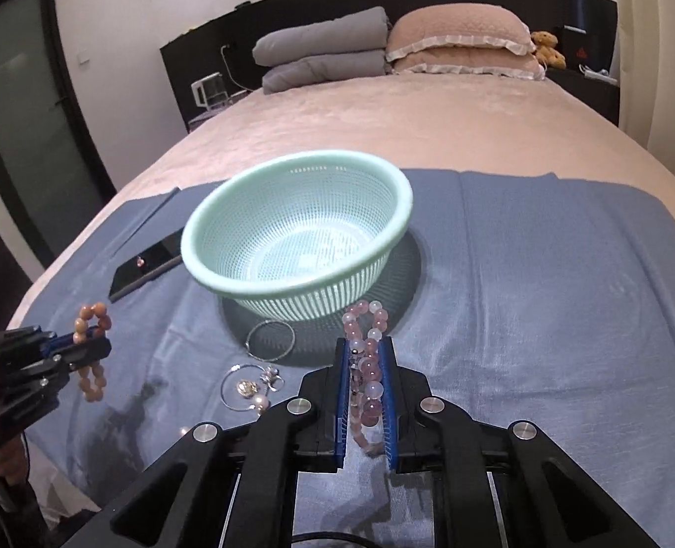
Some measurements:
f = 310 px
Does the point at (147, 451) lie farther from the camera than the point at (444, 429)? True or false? true
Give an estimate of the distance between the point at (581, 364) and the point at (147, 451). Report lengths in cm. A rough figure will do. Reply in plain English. The 3D distance between the point at (581, 364) and the point at (147, 451) comes to 36 cm.
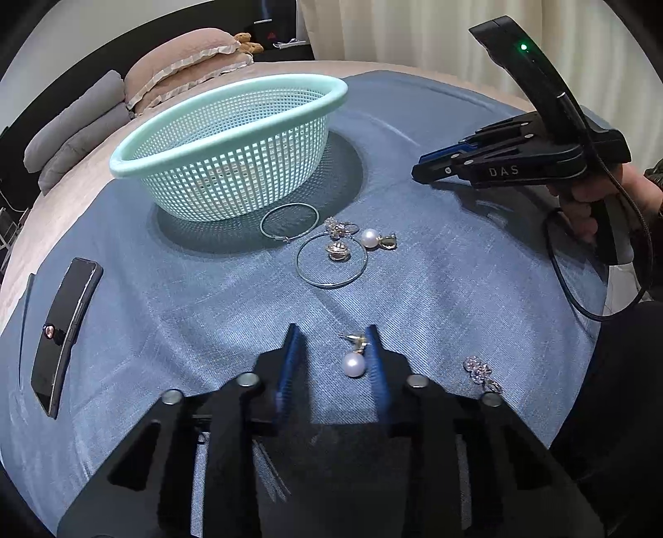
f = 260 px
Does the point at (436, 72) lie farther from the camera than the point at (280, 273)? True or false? true
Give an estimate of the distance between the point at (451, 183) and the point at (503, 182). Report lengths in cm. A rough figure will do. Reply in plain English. The 3D distance between the point at (451, 183) and the point at (503, 182) comes to 7 cm.
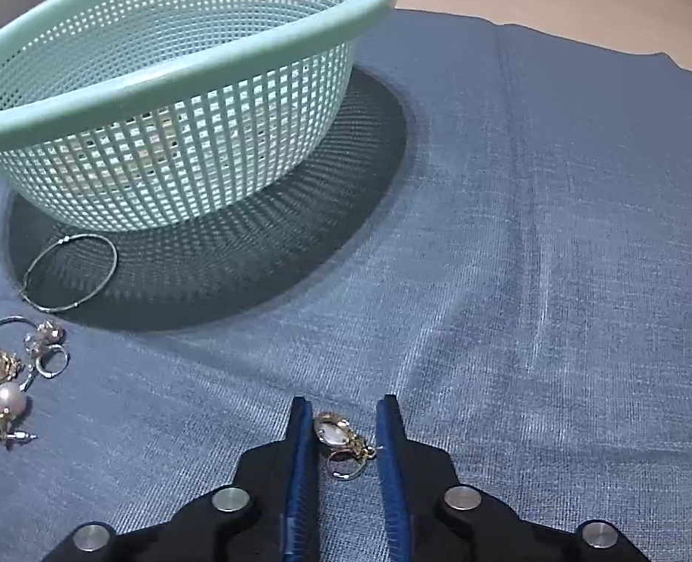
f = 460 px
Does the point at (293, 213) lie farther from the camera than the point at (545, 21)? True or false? false
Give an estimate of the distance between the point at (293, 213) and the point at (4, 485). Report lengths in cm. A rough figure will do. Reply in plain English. The 3D distance between the point at (293, 213) and the point at (4, 485) comes to 14 cm.
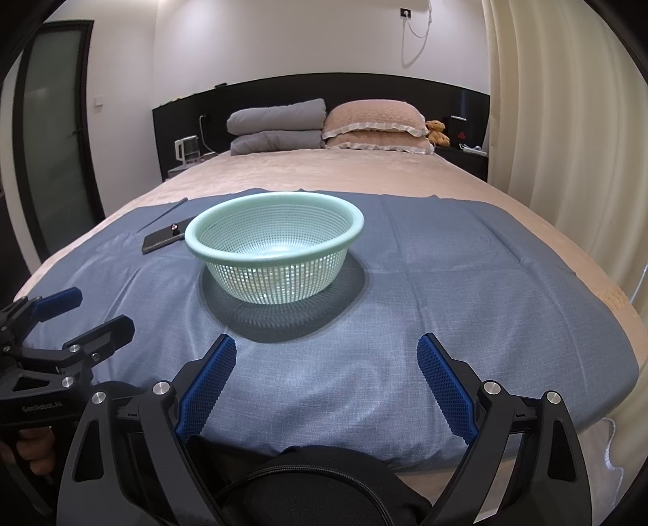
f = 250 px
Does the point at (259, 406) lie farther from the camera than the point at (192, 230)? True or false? false
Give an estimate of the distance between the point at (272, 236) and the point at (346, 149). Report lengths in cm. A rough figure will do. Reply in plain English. The 3D distance between the point at (272, 236) and the point at (346, 149) comes to 119 cm.
